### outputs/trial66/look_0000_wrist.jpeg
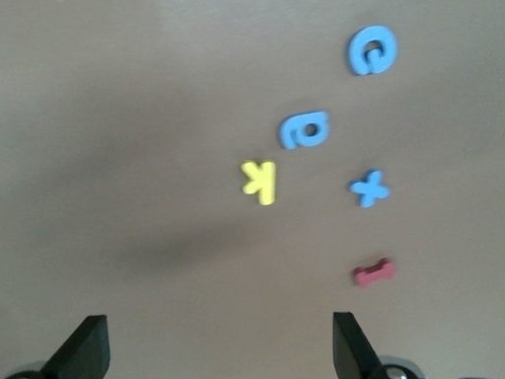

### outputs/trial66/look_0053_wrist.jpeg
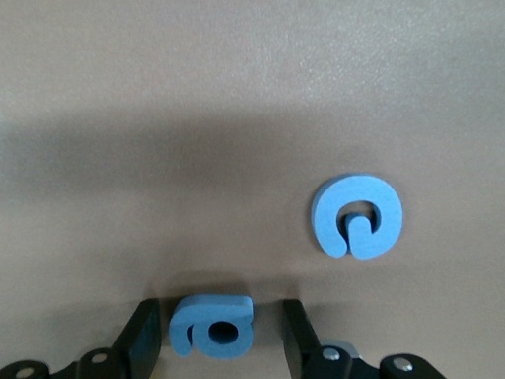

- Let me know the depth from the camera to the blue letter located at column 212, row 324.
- 15.3 cm.
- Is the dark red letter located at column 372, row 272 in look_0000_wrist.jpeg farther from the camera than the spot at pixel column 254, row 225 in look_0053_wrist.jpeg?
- Yes.
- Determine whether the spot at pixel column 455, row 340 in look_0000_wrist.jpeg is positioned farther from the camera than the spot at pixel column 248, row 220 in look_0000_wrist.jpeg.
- Yes.
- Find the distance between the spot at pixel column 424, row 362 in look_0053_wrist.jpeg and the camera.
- 11.0 cm.
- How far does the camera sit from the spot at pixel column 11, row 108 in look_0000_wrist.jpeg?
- 24.4 cm.
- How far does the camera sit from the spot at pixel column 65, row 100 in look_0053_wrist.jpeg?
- 13.4 cm.
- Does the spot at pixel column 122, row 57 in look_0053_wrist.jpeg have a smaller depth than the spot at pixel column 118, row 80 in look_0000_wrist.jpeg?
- Yes.
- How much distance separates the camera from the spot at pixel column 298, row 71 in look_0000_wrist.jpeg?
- 26.1 cm.
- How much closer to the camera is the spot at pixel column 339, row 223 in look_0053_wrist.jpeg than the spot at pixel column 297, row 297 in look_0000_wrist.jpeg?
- 18.5 cm.
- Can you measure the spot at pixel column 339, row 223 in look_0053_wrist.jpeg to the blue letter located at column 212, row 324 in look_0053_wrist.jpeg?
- 6.5 cm.
